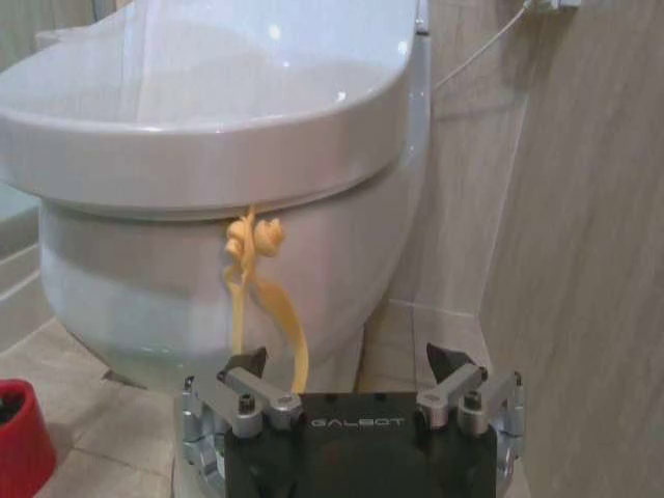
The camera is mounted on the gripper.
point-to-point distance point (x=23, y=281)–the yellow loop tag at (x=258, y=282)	887 mm
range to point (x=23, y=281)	782 mm
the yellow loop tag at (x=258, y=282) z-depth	214 mm
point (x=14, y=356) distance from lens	649 mm
